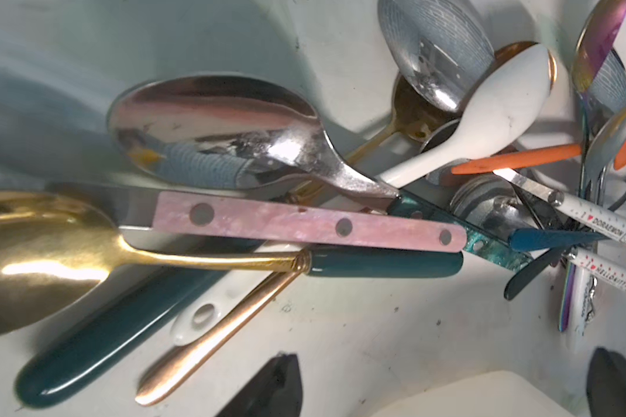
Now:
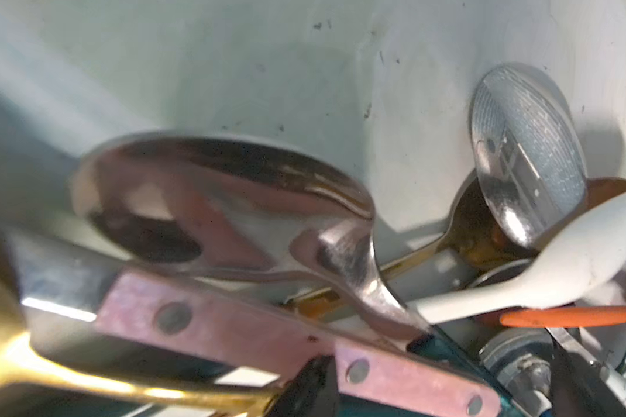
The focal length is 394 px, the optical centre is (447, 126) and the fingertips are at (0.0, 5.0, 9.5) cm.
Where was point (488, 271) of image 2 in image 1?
[428, 139]
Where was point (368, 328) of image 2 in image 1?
[352, 202]
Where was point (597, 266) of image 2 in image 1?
[511, 111]
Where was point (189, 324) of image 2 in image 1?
[216, 217]
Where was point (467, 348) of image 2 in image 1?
[440, 205]
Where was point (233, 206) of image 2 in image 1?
[216, 122]
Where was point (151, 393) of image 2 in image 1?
[216, 262]
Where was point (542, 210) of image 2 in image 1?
[463, 85]
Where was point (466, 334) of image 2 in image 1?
[439, 198]
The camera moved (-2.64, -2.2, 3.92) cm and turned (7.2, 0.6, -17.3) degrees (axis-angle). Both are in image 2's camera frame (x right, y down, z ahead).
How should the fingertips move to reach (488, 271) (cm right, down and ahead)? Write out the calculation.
Same point in image 1: (428, 139)
Lens distortion: small, but non-square pixels can throw off triangulation
Estimated depth ≈ 13.3 cm
Right of the camera ≈ 1.4 cm
Down from the camera ≈ 4.6 cm
From the fingertips = (right, down, depth) - fingertips = (1.4, 4.6, 13.3) - (0.0, 5.0, 9.5) = (1.4, -0.4, 3.8) cm
Between the fingers? no
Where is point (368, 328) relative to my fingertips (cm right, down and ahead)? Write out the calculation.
Same point in image 1: (352, 202)
Lens distortion: small
Without the rotation = (352, 202) rotated by (-7.2, -0.6, 17.3) degrees = (318, 221)
Shift in y = 221 - 328 = -107 px
Pixels from centre = 221 - 126 = 95 px
Depth = (focal length · move down - pixels from centre · move ahead) / shift = (394 · (-2.2) - 95 · 3.92) / (-107) = (-866.8 - 372.4) / (-107) = -1239.2 / (-107) = 11.6 cm
Right of the camera ≈ -2.3 cm
Down from the camera ≈ 5.6 cm
From the fingertips = (right, down, depth) - fingertips = (-2.3, 5.6, 11.6) - (0.0, 5.0, 9.5) = (-2.3, 0.6, 2.1) cm
Between the fingers? no
